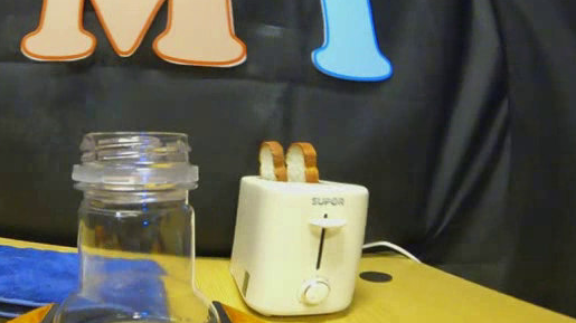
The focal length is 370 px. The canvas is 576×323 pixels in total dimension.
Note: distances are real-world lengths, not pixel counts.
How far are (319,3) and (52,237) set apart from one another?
677 mm

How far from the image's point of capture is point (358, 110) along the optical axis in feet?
2.08

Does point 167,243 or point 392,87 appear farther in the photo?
point 392,87

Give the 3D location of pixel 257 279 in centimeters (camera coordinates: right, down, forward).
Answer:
(-2.5, 14.6, 37.3)

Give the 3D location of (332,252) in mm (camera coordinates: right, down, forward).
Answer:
(53, 106, 372)

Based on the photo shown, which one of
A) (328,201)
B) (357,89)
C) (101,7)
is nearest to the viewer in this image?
(328,201)

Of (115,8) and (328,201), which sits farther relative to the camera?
(115,8)

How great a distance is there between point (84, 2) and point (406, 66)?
0.60m

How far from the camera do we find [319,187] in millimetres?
372

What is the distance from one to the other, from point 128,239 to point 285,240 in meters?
0.28

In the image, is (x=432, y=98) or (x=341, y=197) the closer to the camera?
(x=341, y=197)

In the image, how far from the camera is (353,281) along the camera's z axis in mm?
391

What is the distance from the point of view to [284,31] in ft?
1.93

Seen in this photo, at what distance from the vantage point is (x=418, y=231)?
69.4cm

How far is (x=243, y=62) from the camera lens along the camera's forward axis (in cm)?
56.4

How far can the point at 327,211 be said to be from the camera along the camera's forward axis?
368 millimetres

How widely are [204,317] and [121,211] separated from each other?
50 millimetres

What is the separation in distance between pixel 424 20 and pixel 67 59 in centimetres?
70.7

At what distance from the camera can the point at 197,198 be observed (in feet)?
1.84

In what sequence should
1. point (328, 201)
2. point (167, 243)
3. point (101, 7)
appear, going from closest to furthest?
point (167, 243) → point (328, 201) → point (101, 7)

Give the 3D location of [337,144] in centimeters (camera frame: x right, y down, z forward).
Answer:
(8.8, -3.2, 62.4)

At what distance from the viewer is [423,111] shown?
2.211 ft

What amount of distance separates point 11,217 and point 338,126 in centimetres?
60.0
